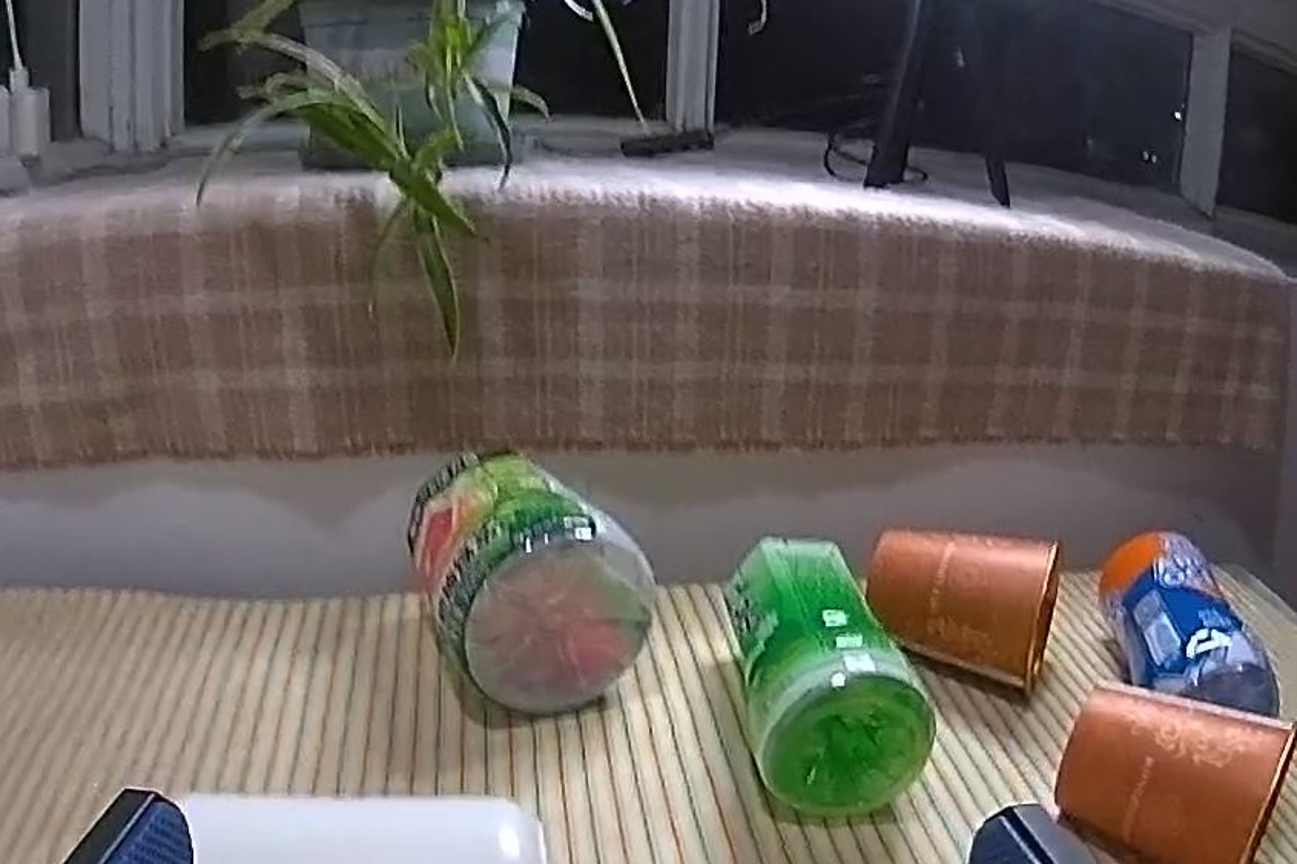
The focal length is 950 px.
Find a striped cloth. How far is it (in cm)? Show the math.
Location: (708, 306)
Endpoints: (536, 163), (543, 448)
Size in pixels = √((543 - 536)² + (448 - 163)²) = 285 px
Actual size ≈ 14.4 cm
Distance from the camera = focal length × actual size / size in pixels = 950 × 14.4 / 285 = 48.0 cm
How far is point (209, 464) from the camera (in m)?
0.46
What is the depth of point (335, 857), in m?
0.21
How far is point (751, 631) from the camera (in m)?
0.37
